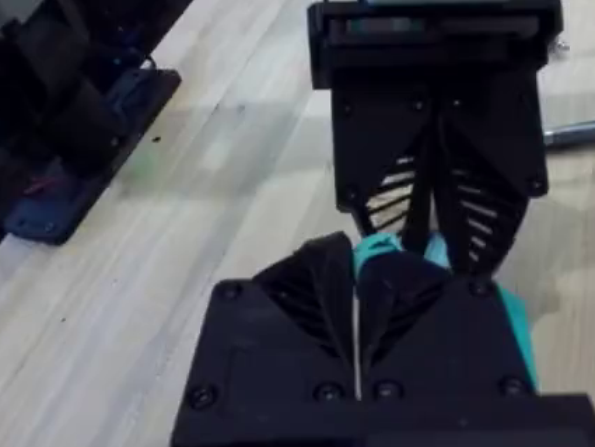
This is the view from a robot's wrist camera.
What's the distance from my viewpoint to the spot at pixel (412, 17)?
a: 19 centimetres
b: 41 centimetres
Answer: a
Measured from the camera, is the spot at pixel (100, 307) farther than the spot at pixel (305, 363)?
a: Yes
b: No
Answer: a
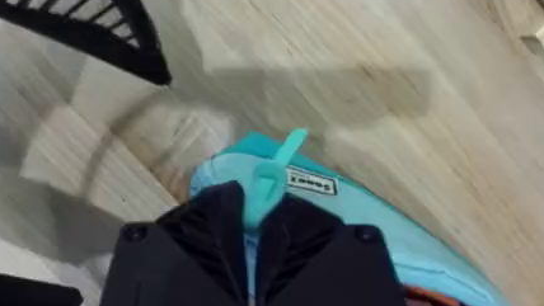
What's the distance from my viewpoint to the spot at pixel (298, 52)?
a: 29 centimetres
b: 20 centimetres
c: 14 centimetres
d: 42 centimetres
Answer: a
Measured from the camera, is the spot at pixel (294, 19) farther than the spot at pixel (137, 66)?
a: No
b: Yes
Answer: b
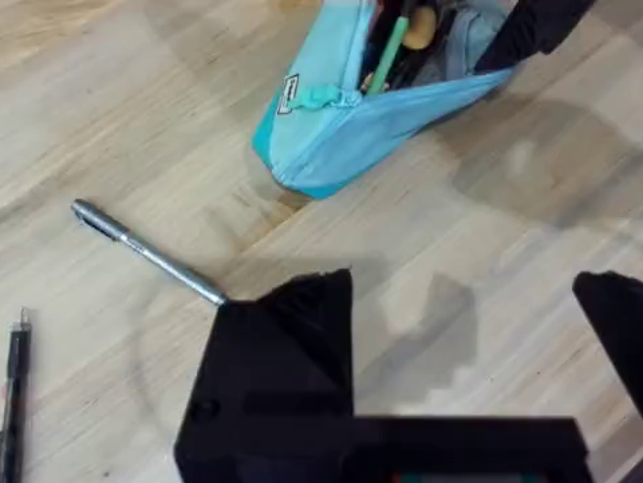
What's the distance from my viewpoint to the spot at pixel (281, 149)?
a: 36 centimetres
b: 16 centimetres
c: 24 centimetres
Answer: a
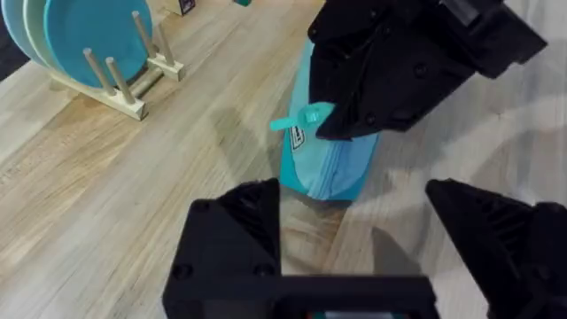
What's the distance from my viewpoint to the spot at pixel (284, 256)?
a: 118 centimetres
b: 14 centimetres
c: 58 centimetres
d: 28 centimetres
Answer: d
